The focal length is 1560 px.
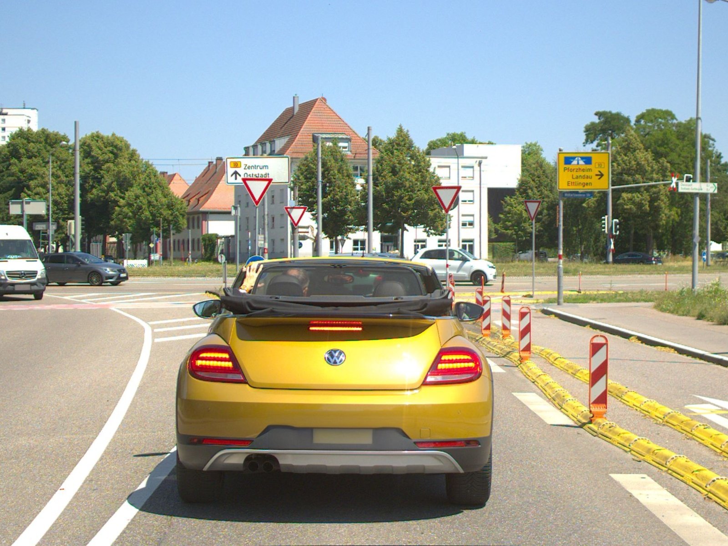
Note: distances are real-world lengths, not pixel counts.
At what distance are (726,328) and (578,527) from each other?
69.0 feet

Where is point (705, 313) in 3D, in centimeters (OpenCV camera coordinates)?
(730, 85, 3323)

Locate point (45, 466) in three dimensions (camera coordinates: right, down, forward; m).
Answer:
(-2.23, 1.34, 10.94)

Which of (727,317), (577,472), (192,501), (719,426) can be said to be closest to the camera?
(192,501)

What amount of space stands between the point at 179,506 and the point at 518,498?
2.15 meters

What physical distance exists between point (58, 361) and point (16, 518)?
12.6 meters

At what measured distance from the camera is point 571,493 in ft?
31.5

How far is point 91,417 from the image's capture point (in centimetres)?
1407

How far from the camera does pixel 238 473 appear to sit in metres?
8.09

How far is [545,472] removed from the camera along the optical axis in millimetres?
10656

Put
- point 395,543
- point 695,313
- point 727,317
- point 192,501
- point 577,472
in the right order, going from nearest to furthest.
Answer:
1. point 395,543
2. point 192,501
3. point 577,472
4. point 727,317
5. point 695,313

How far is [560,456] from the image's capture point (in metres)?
11.5

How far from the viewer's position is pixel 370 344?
27.3 ft

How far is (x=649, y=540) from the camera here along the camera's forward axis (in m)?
8.12

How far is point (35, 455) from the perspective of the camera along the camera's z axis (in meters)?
11.5

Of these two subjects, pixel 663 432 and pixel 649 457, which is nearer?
pixel 649 457

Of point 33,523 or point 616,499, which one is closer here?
point 33,523

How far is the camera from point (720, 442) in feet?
39.4

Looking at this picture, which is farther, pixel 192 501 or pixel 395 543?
pixel 192 501

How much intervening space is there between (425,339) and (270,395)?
0.89m

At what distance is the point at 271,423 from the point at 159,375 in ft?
35.4

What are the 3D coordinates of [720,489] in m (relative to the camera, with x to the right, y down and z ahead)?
(2.15, 1.30, 9.41)

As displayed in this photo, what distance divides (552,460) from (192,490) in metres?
3.50
